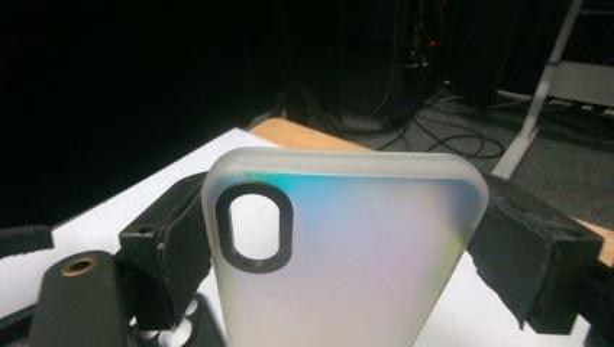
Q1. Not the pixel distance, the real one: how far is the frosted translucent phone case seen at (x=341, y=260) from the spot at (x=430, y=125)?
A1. 1833 mm

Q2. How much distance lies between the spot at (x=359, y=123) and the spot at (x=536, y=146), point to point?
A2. 868 mm

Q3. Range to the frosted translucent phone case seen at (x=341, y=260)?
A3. 77 mm

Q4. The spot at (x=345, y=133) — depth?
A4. 1712 mm

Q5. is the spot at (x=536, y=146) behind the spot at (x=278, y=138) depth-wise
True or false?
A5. true

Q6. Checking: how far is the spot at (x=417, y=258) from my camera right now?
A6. 77 mm

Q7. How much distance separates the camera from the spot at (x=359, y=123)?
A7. 1762 mm

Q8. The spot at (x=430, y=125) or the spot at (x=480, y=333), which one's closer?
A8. the spot at (x=480, y=333)

